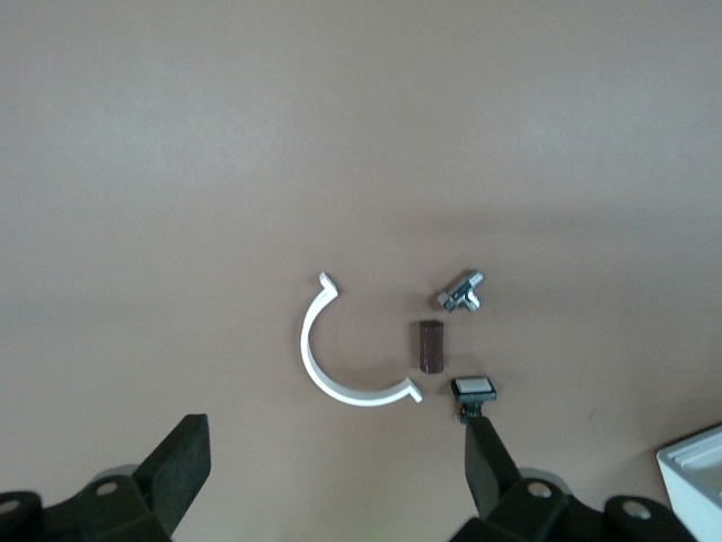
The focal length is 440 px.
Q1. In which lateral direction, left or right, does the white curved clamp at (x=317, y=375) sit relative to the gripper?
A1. left

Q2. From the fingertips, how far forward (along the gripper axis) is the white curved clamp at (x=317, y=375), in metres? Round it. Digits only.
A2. 0.36

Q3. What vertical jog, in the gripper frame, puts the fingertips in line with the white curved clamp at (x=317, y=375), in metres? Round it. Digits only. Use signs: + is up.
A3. -0.09

